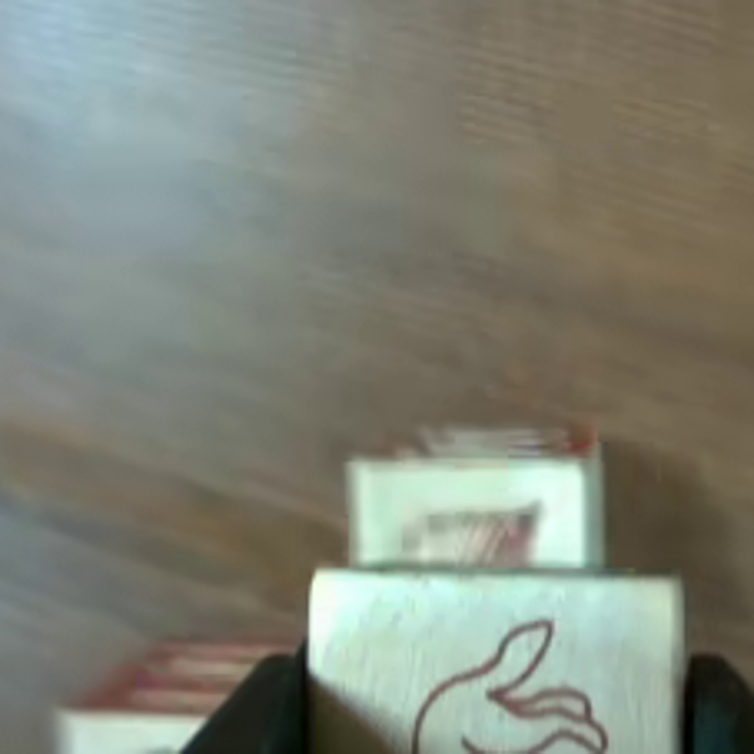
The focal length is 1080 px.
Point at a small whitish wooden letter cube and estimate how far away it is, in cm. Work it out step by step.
Location: (496, 679)
Edge pixels: (313, 742), (675, 742)
Size in pixels = 675 − 313 = 362 px
True size ≈ 2.8 cm
Depth = focal length × true size / size in pixels = 1080 × 2.8 / 362 = 8.4 cm
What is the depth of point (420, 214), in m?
0.165
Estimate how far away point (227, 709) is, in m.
0.080
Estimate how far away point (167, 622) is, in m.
0.173
